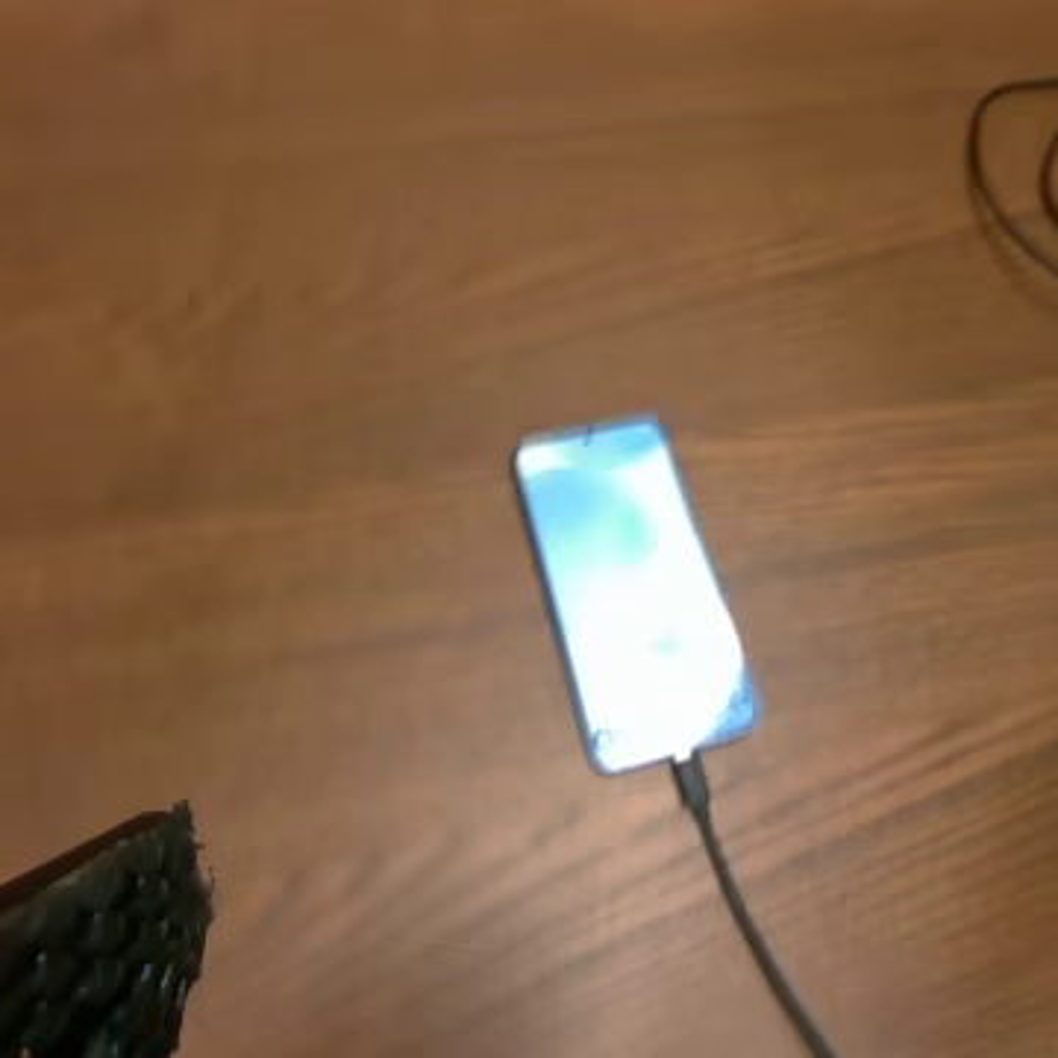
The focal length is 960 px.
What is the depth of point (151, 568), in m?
0.41
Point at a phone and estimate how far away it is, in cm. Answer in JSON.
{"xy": [668, 703], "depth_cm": 41.6}
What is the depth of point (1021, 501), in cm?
48.7
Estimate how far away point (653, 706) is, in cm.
41.5
